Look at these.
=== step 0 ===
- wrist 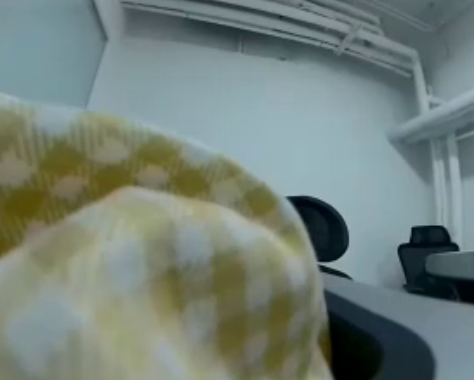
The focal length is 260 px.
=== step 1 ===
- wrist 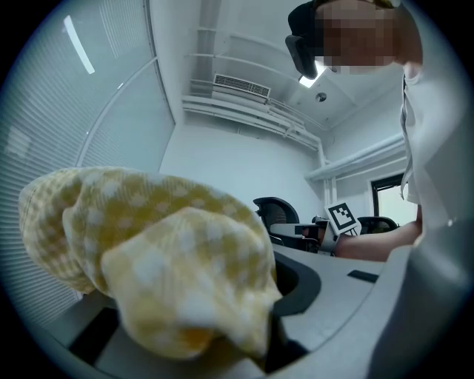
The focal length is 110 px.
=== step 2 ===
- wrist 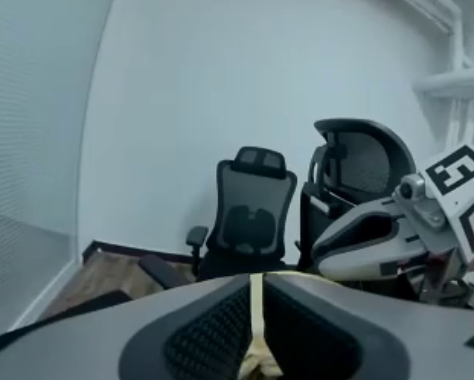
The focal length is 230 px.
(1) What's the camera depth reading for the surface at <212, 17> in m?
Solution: 1.5
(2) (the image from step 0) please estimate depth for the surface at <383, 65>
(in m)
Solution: 2.3
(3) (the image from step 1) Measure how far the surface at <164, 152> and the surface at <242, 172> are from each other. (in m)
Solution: 1.3
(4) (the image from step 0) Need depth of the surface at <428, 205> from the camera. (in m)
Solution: 2.5
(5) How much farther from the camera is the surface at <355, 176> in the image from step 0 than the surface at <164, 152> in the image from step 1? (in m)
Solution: 0.9
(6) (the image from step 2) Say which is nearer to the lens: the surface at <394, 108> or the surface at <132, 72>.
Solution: surface at <132, 72>
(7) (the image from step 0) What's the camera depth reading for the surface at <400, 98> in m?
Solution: 2.6
